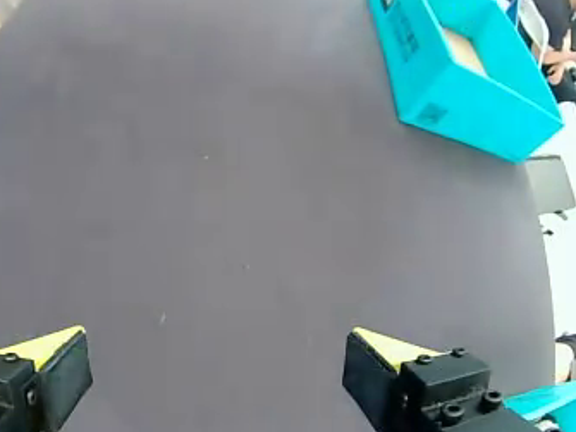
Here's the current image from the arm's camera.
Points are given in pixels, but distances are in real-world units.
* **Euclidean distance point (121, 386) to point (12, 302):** 136 mm
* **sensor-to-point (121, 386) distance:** 280 mm
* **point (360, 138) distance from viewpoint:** 484 mm
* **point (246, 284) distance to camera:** 358 mm
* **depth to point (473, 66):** 690 mm
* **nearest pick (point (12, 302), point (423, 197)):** point (12, 302)
